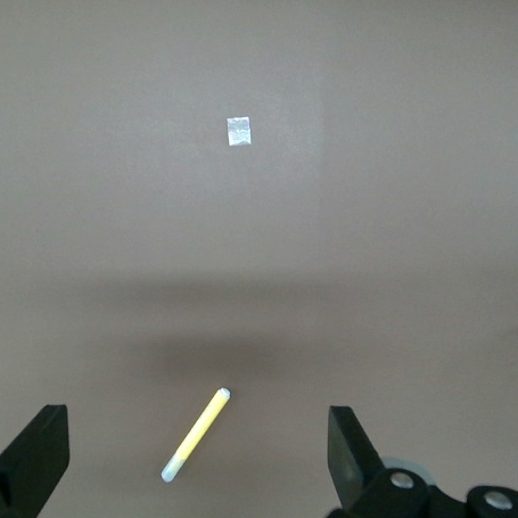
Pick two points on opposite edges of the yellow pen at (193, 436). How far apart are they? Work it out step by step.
Real size ≈ 13.5 cm
Endpoints: (163, 480), (226, 389)
Size in pixels = √((226 - 163)² + (480 - 389)²) = 111 px
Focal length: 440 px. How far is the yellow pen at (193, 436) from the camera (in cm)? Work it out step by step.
Depth = focal length · real size / size in pixels = 440 · 13.5 / 111 = 53.5 cm
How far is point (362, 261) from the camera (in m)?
0.50
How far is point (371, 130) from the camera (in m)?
0.48
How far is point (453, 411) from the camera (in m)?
0.53
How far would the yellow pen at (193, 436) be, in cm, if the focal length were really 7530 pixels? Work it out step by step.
Depth = focal length · real size / size in pixels = 7530 · 13.5 / 111 = 915.8 cm
